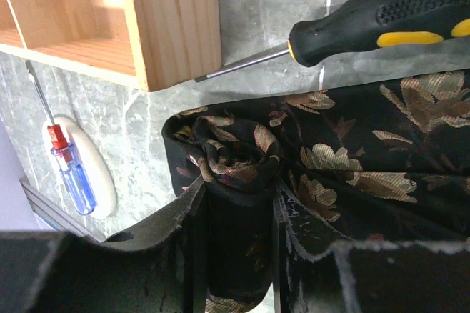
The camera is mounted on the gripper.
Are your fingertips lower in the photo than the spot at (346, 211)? No.
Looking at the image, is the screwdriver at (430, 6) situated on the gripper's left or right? right
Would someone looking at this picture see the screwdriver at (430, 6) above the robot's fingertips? Yes.
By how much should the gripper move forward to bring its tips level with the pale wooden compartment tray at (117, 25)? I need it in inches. Close to 4.1 in.
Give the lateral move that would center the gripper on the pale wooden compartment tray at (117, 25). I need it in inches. Approximately 3.3 in to the left.
